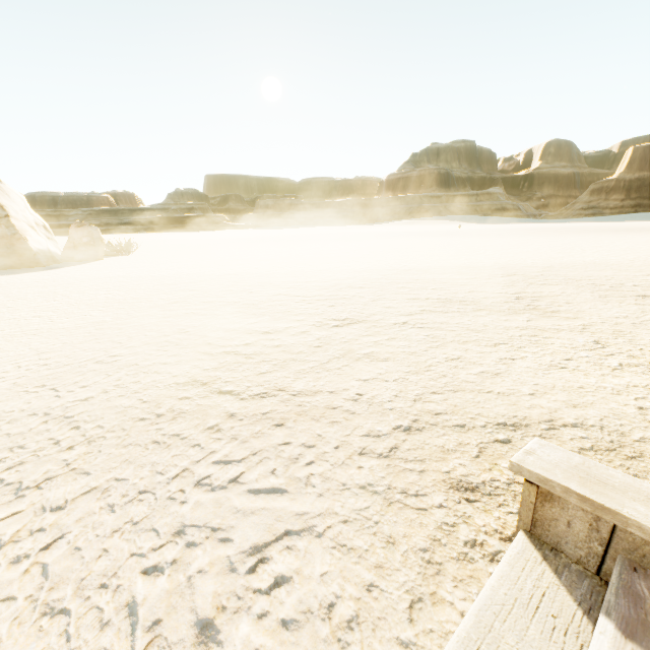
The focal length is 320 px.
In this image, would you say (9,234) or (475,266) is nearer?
(475,266)

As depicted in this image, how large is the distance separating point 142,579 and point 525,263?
35.7 ft

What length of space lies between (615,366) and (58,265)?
17.5 meters

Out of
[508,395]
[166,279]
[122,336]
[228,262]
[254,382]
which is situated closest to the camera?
[508,395]

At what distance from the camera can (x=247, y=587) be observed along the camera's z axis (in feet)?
4.06

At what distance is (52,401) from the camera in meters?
2.65

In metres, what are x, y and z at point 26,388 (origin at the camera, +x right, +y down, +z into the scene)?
(-2.65, 0.56, 2.89)

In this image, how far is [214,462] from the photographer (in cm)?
190

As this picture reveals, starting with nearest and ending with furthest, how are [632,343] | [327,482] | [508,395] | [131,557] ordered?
[131,557] < [327,482] < [508,395] < [632,343]

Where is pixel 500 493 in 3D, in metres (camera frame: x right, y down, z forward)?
(0.87, 0.84, 1.62)

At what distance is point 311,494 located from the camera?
5.43ft

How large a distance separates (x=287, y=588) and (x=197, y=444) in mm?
1097

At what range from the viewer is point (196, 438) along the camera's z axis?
212 centimetres

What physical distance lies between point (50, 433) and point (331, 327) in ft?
9.62

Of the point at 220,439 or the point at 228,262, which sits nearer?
the point at 220,439

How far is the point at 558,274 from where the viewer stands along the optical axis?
7.53 metres

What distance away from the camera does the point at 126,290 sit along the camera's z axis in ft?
24.1

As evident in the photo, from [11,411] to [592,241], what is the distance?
2184 centimetres

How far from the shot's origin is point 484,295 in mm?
5793

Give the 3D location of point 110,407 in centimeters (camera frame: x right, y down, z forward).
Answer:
(-167, 64, 253)

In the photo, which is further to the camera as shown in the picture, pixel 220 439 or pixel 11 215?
pixel 11 215

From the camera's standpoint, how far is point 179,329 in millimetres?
4418

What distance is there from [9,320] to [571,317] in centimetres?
837
